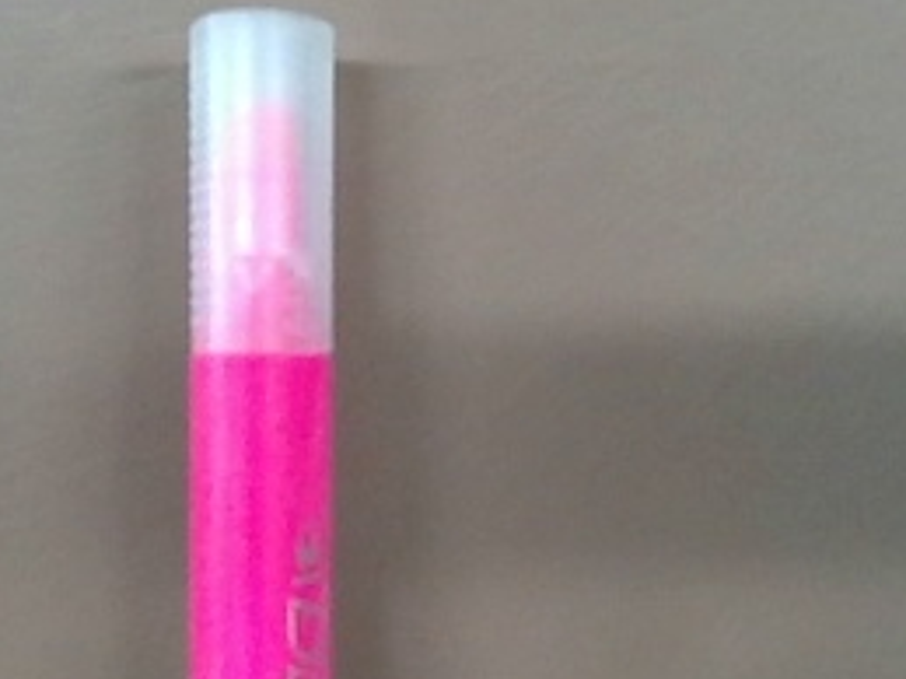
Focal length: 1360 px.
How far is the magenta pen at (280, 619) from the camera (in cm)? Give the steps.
Actual span ≈ 1.5 cm
Opposite edges: (190, 619), (330, 619)
Span in the image = 330 - 190 = 140 px
Depth = focal length * actual span / span in the image = 1360 * 1.5 / 140 = 14.6 cm
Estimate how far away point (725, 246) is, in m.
0.16
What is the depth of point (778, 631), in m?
0.17
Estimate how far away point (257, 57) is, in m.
0.14
